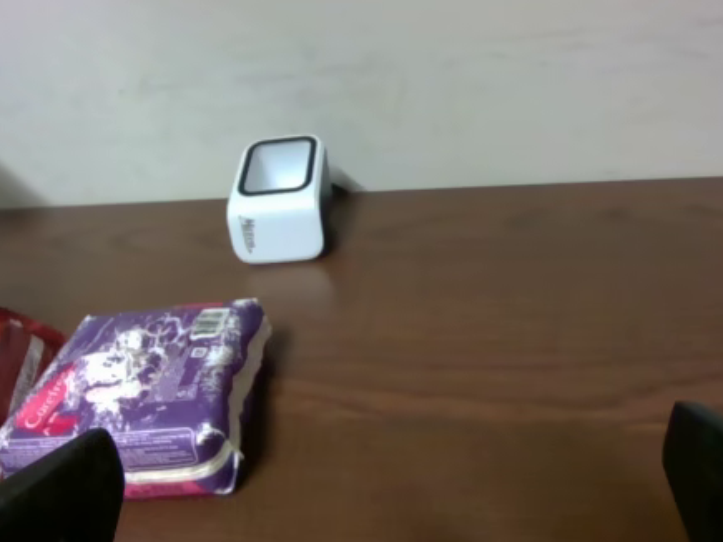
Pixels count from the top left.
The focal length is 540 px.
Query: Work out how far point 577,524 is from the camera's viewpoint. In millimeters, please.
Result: 254
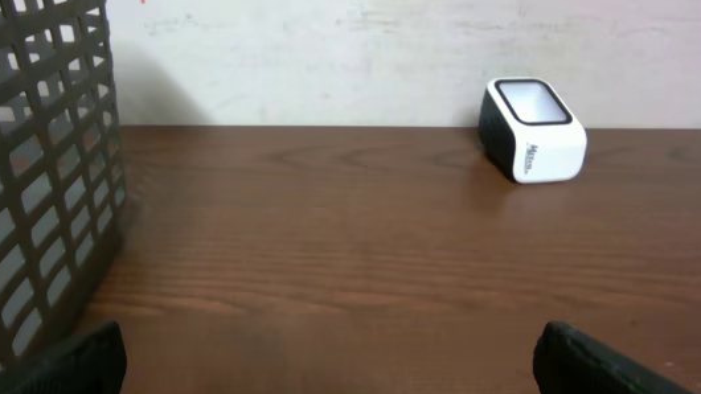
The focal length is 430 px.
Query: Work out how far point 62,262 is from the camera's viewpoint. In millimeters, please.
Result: 268
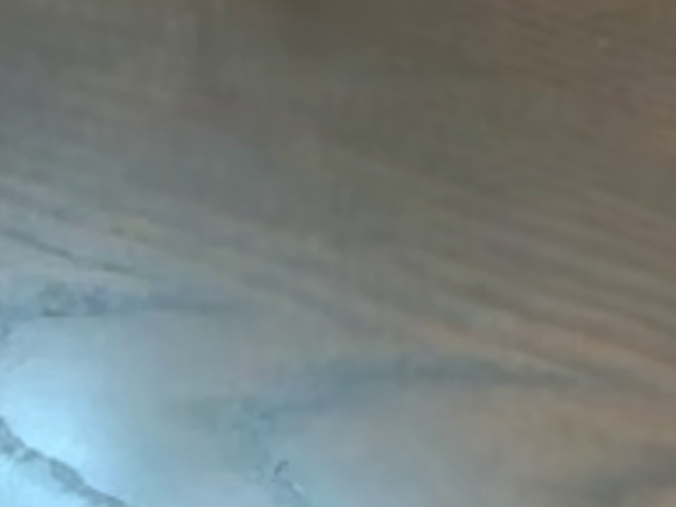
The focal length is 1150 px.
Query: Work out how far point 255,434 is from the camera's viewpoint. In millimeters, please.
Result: 338
